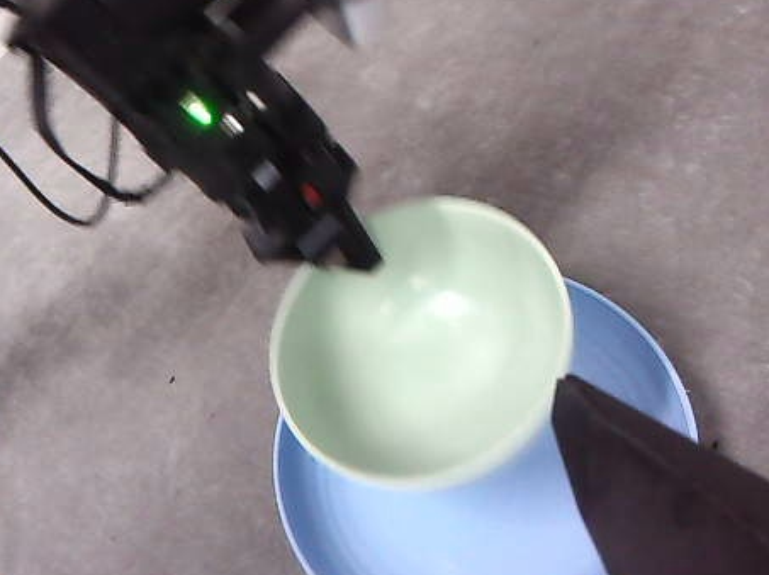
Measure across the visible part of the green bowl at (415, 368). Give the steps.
Actual span: about 13.1 cm
Opposite edges: (300, 440), (549, 256)
Span in pixels = sqrt((549 - 300)^2 + (440 - 256)^2) = 310 px
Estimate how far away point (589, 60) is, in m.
0.528
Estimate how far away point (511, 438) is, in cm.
30.4
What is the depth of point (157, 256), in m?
0.566
